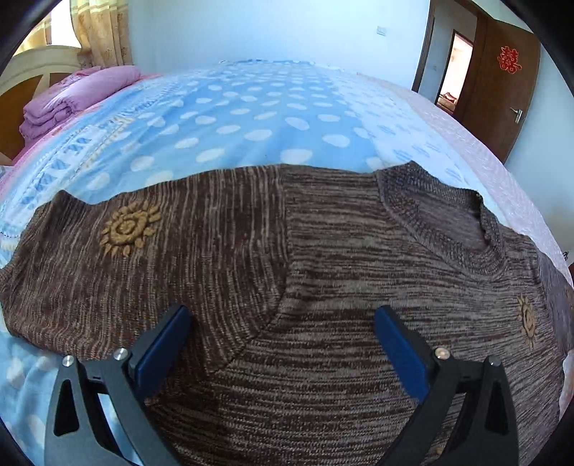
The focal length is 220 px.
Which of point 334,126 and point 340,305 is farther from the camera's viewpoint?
point 334,126

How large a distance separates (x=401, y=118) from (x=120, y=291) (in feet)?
1.64

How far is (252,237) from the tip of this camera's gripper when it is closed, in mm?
43

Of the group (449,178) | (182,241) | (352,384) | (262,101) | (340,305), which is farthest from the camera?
(262,101)

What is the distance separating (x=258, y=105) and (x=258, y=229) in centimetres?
26.3

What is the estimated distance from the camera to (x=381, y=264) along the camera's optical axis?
0.13 m

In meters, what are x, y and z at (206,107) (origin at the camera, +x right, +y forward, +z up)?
(-0.124, 0.298, 0.227)

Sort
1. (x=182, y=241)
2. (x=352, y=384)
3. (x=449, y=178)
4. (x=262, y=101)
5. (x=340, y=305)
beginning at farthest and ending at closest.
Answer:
(x=262, y=101), (x=449, y=178), (x=182, y=241), (x=340, y=305), (x=352, y=384)

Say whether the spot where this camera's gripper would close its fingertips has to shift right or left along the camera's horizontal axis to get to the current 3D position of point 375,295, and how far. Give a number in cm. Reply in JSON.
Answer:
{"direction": "right", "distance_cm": 5.3}

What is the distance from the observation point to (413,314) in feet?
0.34

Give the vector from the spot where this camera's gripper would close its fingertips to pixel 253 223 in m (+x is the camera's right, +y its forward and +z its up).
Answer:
(-0.018, 0.009, 0.048)

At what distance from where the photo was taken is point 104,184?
6.89 inches

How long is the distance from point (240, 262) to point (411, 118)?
0.49 metres

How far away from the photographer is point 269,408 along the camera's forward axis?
77mm

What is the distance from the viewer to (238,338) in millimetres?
97

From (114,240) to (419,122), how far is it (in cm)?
55.8

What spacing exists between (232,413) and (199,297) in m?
0.06

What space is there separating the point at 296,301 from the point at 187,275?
2.49 inches

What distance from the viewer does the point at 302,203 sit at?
0.496 ft

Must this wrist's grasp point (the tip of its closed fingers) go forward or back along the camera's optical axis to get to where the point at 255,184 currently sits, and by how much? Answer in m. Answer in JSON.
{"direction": "forward", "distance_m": 0.031}

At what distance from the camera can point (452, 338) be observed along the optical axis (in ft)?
0.30

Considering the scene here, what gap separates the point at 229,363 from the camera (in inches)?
3.52

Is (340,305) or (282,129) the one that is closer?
(340,305)

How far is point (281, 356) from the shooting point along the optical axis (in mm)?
93

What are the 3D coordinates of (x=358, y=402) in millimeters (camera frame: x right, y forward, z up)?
(36, 78, -74)

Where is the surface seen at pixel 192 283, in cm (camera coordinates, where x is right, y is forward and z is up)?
(-4.9, 11.5, -2.2)

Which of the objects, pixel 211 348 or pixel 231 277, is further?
pixel 231 277
